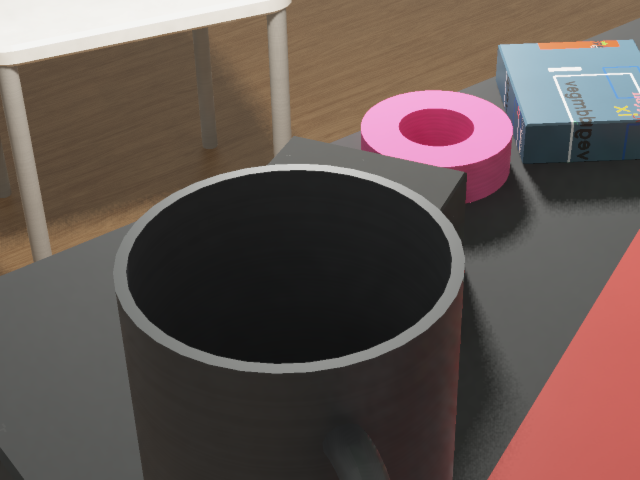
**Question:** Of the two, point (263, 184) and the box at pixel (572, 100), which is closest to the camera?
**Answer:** Point (263, 184)

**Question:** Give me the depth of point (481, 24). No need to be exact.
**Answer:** Around 104 in

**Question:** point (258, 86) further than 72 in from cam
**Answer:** Yes

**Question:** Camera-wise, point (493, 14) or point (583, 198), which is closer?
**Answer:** Point (583, 198)

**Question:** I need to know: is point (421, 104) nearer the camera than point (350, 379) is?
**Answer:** No

